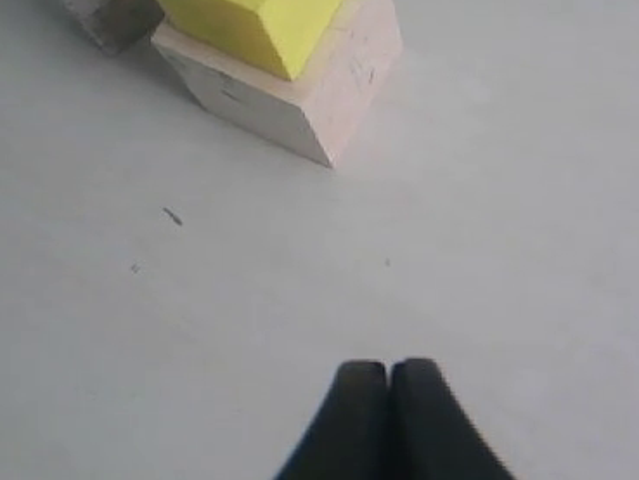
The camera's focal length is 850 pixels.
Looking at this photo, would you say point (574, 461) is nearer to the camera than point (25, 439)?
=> yes
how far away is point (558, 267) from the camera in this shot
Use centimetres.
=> 39.8
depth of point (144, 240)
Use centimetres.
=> 44.9
